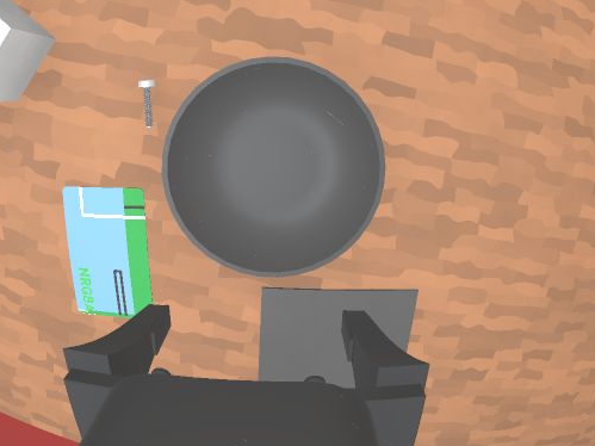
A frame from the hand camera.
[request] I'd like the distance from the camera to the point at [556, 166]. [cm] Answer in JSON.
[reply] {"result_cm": 24.3}
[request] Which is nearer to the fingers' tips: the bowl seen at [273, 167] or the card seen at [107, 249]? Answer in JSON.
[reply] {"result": "bowl"}
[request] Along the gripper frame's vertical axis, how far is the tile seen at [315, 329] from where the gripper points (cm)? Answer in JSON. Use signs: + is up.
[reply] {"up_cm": -6.5}
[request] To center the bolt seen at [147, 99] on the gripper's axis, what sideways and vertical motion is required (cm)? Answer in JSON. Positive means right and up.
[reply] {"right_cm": -6.5, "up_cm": 7.6}
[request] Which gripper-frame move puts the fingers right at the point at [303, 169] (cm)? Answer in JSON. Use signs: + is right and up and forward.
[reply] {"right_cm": 2.0, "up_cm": 3.7, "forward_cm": 9.9}
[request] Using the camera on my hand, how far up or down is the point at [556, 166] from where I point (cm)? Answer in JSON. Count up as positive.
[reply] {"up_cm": 3.7}
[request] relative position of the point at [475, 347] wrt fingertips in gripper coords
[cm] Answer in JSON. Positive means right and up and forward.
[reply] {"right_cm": 14.5, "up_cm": -9.3, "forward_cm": 10.6}
